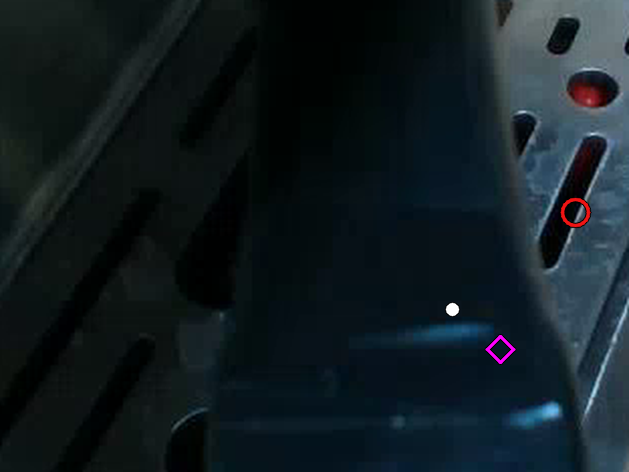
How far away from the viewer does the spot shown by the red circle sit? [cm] 25.0
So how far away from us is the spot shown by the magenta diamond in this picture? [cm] 8.7
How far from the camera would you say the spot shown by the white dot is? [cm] 9.0
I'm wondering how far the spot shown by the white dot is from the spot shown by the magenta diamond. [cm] 0.5
